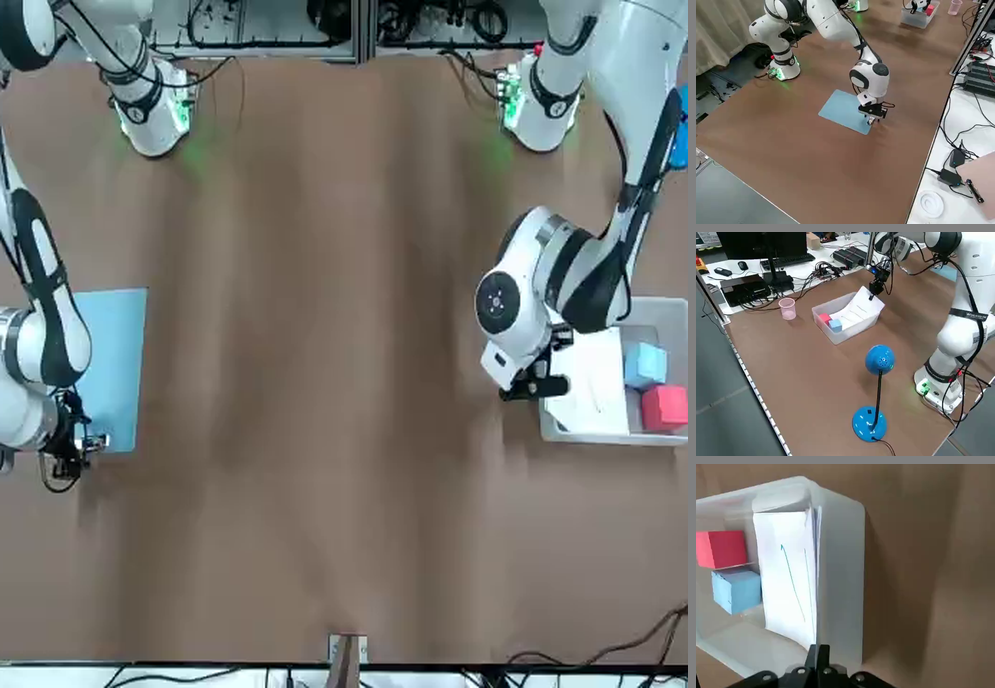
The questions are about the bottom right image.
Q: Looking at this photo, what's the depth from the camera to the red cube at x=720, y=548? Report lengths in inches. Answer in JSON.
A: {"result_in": 13.0}
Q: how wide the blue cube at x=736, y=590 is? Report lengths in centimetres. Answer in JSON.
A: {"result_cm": 8.5}
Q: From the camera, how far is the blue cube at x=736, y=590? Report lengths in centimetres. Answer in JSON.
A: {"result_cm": 33.1}
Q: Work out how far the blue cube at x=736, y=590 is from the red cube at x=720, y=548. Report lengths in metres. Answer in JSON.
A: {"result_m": 0.075}
